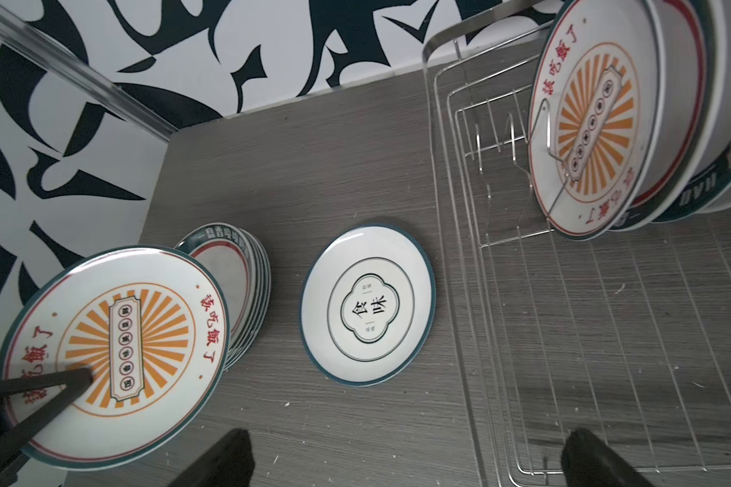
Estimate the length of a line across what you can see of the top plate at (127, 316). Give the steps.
Actual span ≈ 17.9 cm
Edge pixels: (81, 262), (152, 450)
Span in the image = √((152 − 81)² + (450 − 262)²) = 201 px
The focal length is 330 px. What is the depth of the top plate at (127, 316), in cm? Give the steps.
Depth = focal length × actual span ÷ span in the image = 330 × 17.9 ÷ 201 = 29.4 cm
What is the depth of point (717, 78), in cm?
17.3
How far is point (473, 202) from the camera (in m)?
0.381
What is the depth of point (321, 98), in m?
0.540
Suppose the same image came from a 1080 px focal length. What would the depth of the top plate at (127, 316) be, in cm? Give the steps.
Depth = focal length × actual span ÷ span in the image = 1080 × 17.9 ÷ 201 = 96.2 cm
